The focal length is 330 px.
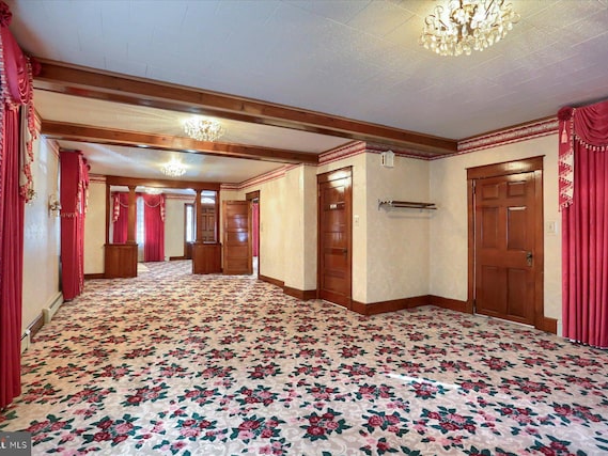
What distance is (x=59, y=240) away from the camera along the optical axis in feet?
17.9

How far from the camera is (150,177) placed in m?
8.68

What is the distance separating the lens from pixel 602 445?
6.64ft

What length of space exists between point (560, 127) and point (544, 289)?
1.98 meters

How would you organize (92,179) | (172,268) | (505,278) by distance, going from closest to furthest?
(505,278)
(92,179)
(172,268)

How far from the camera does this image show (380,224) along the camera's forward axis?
5241mm

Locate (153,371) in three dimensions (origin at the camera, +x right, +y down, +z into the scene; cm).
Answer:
(-136, 129, 299)

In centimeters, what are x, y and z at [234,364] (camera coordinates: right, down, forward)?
(-66, 129, 314)

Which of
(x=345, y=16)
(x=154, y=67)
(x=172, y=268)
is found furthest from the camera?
(x=172, y=268)

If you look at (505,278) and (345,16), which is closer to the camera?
(345,16)

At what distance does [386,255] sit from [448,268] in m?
1.09

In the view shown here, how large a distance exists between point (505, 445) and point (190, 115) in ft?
14.0

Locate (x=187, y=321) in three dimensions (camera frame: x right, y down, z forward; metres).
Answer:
(-1.59, 1.28, 4.53)

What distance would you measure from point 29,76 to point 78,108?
53.9 inches

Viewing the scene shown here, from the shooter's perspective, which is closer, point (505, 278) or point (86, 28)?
point (86, 28)

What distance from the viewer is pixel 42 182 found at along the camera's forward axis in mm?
4366

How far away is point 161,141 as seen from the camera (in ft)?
16.2

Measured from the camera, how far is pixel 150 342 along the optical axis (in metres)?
3.73

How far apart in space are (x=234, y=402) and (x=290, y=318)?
7.62 ft

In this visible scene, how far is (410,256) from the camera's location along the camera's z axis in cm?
555

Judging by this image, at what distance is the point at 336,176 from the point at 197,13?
12.7 ft

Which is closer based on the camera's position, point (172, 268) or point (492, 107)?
point (492, 107)

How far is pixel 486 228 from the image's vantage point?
16.2 ft
